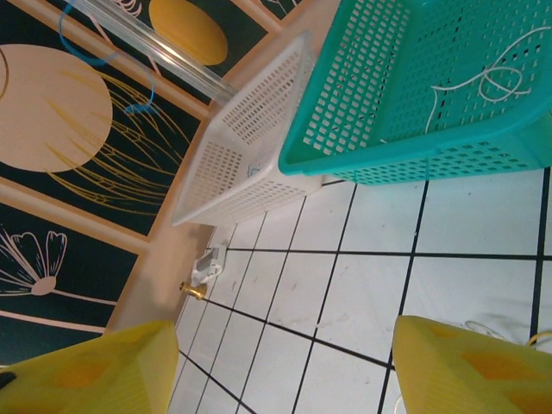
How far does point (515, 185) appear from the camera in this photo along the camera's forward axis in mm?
265

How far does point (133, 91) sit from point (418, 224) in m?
0.683

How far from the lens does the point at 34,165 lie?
64.4 centimetres

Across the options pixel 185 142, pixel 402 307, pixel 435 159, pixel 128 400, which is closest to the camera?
pixel 128 400

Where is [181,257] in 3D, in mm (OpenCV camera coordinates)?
(-216, 107, 781)

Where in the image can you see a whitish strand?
(487, 328)

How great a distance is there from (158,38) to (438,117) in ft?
2.163

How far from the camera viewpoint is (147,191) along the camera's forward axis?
75.3cm

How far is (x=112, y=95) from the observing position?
72.9cm

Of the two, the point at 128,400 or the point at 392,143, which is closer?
the point at 128,400

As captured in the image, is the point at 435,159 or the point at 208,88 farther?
the point at 208,88

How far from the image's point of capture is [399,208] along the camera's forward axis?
1.150 feet

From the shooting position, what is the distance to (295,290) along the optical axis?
1.412 ft

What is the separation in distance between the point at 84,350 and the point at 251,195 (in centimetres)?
41.7

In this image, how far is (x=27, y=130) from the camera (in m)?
0.643

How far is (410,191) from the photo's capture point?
0.347 metres

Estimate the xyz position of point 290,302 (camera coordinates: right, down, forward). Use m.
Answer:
(0.018, 0.115, 0.427)

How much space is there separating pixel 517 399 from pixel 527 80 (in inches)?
12.81
